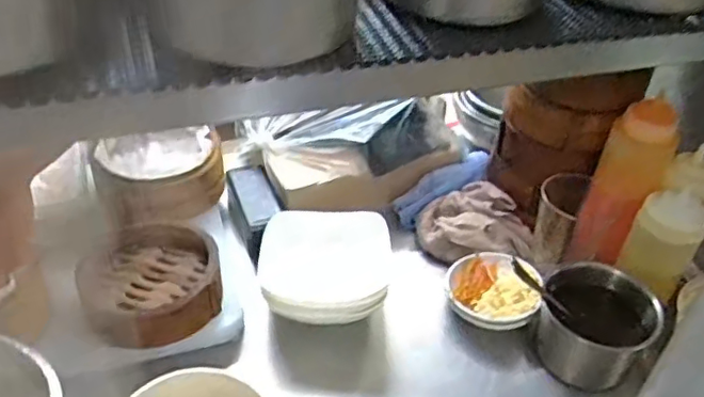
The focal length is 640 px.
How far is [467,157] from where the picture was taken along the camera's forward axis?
2.865 feet

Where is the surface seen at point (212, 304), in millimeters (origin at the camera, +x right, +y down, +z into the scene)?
(-148, 113, 684)

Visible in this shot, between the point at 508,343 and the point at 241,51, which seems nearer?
the point at 241,51

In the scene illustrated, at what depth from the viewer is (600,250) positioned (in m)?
0.753

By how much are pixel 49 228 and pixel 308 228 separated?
0.319 m

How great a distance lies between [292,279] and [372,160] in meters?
0.180

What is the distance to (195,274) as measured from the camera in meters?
0.691

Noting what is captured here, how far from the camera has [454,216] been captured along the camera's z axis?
0.834 meters

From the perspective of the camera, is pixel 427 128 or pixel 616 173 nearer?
pixel 616 173

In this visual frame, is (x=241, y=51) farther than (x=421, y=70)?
No

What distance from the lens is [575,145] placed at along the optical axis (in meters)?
0.716

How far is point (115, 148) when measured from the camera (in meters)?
0.846

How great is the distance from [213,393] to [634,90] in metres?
0.502

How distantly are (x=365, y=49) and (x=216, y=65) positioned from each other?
3.29 inches

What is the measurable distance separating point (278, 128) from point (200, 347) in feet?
1.016

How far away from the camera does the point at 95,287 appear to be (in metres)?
0.680

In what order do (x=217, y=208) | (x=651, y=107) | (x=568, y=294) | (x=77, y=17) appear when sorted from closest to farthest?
1. (x=77, y=17)
2. (x=651, y=107)
3. (x=568, y=294)
4. (x=217, y=208)

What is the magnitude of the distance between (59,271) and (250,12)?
555 millimetres

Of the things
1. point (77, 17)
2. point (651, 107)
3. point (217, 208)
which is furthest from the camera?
point (217, 208)

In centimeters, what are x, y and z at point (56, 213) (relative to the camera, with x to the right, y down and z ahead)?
(-36.5, 1.9, 79.6)

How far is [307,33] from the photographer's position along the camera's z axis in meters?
0.346

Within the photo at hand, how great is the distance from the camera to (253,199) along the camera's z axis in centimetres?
83.2

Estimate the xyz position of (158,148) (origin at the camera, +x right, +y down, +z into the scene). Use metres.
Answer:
(-0.255, -0.065, 0.849)
